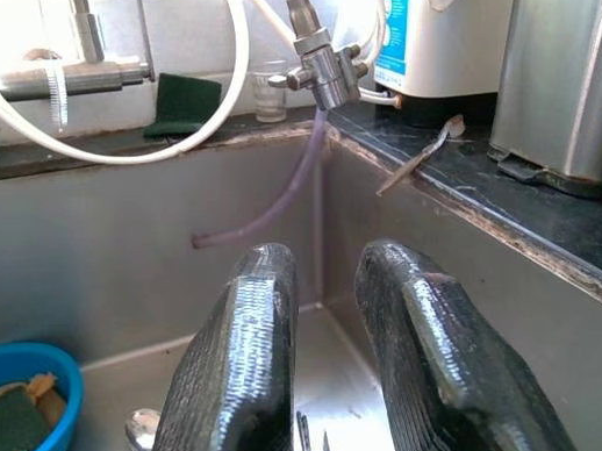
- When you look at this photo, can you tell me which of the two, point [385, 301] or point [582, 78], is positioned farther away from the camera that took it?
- Point [582, 78].
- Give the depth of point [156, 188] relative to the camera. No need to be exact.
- 45 cm.
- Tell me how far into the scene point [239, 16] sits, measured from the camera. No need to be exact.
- 45 cm.
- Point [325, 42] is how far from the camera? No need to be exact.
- 32 cm.
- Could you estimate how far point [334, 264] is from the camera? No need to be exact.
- 51 cm.
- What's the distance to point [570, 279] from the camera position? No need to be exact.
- 24 cm.
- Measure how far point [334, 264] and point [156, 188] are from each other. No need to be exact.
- 20 cm.
